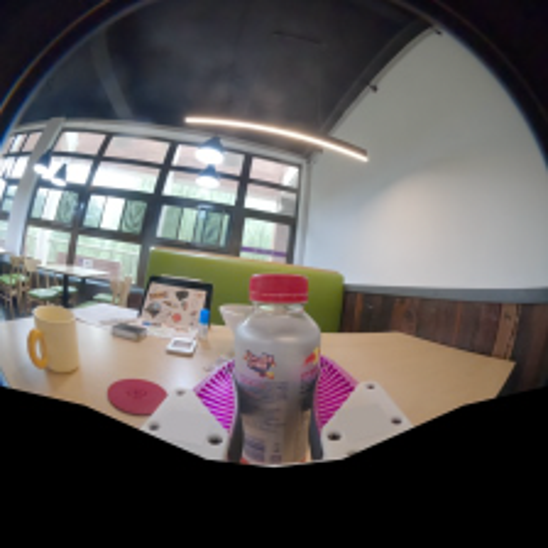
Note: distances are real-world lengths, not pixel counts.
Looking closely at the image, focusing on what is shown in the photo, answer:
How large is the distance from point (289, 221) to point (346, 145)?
2.201 metres

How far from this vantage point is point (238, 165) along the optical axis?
3072 mm

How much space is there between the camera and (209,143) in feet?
5.649

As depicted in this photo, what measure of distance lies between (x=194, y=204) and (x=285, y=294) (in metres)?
3.151

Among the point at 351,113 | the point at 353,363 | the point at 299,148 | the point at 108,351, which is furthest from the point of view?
the point at 299,148

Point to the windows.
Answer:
[152, 201]

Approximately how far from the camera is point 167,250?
1200mm

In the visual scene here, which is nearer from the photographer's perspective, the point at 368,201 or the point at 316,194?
the point at 368,201

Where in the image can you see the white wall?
(453, 184)

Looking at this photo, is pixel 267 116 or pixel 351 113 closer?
pixel 351 113

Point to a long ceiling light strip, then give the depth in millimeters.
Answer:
(272, 130), 1035 millimeters

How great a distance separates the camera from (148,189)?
102.31 inches

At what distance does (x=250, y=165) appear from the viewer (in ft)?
10.237

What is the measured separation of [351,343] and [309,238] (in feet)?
7.646

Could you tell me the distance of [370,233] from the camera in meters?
1.588

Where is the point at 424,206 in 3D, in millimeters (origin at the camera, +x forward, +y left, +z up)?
(1035, -923, 409)

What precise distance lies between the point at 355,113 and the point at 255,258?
95.54 inches

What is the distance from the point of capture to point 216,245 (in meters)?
2.958

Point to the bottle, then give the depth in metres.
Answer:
[277,368], 0.098 metres

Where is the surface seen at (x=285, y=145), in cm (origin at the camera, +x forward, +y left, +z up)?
(302.0, -15.6, 205.8)

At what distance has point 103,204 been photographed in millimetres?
2336

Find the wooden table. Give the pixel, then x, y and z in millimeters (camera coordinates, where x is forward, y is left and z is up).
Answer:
[429,368], at (386, -386, -239)
